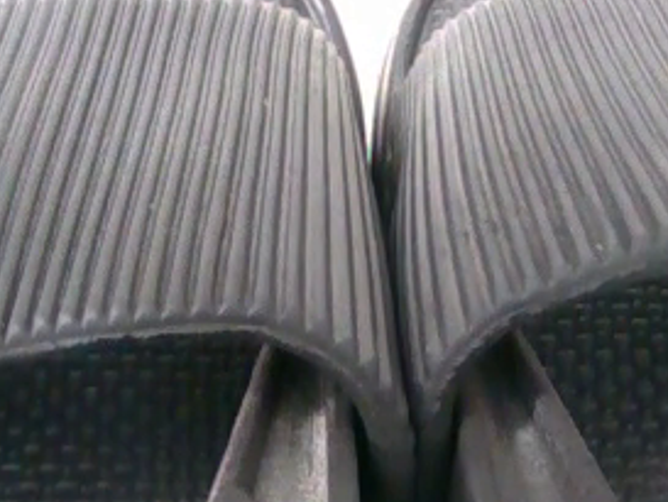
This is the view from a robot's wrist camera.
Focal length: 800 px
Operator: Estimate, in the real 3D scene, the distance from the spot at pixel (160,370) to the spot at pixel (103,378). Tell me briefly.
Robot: 0.3 inches or so.
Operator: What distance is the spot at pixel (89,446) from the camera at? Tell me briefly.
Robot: It's about 3.9 inches away.
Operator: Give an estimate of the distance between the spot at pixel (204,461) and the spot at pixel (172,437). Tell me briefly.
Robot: That's roughly 0.2 inches.
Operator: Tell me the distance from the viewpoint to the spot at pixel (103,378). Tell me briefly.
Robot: Around 4.0 inches.
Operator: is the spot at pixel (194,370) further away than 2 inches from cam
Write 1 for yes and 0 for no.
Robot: 1
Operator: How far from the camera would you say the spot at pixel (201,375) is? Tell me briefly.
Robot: 4.1 inches.
